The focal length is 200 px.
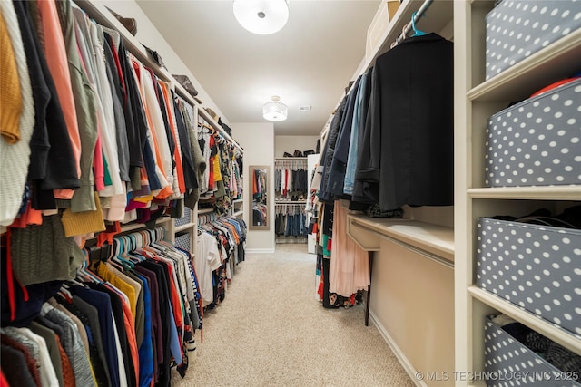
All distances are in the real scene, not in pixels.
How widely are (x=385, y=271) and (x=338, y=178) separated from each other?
1.03m

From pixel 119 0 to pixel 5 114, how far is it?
158 cm

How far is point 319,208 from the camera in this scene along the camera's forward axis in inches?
88.2

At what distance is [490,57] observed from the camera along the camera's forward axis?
0.58 m

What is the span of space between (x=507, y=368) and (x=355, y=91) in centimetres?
122

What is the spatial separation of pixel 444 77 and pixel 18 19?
4.27 feet

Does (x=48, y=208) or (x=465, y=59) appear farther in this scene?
(x=465, y=59)

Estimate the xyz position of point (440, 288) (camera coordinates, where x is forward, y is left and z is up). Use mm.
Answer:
(1070, -785, -498)

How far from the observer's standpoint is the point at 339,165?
1.19 metres

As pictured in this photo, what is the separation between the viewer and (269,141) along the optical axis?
4074 mm

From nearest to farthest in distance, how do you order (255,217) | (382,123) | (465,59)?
(465,59), (382,123), (255,217)

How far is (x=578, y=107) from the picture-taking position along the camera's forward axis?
1.35 ft

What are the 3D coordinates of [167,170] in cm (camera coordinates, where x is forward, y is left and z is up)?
(97, 59, 11)

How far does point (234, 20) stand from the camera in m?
1.67

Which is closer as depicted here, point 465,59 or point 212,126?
point 465,59

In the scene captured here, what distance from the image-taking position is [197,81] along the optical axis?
8.56ft

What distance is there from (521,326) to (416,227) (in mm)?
462

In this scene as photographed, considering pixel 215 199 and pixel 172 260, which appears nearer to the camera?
pixel 172 260

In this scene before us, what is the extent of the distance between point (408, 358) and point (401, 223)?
96 cm

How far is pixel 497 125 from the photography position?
1.88ft

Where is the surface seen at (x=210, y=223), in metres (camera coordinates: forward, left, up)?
(2.46, 0.96, -0.36)

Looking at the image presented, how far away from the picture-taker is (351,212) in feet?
5.29

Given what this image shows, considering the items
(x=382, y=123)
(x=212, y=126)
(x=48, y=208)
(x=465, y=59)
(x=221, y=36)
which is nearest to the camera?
(x=48, y=208)
